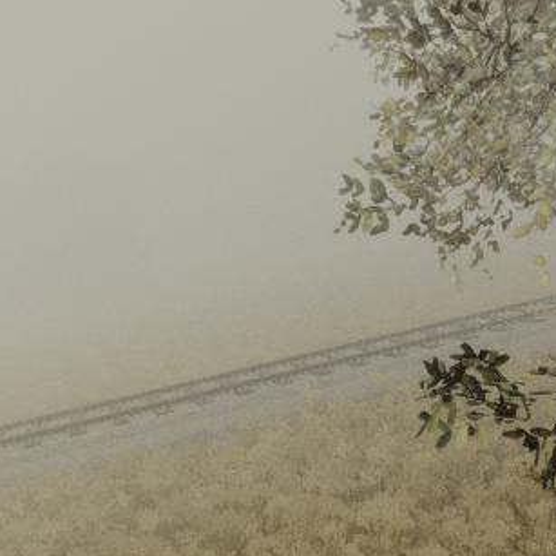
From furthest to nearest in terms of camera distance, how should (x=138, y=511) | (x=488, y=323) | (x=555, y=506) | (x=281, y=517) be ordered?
(x=488, y=323) > (x=138, y=511) > (x=281, y=517) > (x=555, y=506)

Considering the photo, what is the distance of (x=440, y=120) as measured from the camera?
652cm

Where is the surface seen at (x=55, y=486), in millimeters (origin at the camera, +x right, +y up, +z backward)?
(-4656, -4332, -11744)

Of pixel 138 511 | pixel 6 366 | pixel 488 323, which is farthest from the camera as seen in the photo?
pixel 6 366

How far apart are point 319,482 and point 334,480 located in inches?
16.8

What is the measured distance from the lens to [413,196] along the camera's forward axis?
20.1ft

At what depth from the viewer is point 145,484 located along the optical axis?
34.5 ft

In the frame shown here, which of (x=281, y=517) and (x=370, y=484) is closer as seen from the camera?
(x=281, y=517)

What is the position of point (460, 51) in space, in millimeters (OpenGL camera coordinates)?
(2033, 2625, -7043)

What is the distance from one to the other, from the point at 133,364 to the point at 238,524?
15.0 m

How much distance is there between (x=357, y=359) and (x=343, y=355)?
903mm

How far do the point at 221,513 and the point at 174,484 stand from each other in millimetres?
1805

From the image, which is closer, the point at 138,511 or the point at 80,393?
the point at 138,511

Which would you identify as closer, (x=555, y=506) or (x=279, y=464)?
(x=555, y=506)

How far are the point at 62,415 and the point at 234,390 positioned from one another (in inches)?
187

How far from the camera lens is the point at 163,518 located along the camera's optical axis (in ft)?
31.9

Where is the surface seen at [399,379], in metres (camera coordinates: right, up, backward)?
(2.75, -2.40, -15.19)

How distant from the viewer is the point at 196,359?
2304cm

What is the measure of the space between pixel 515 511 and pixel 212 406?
7181 millimetres

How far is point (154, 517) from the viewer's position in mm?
9648

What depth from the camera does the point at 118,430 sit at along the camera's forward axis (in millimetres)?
13680
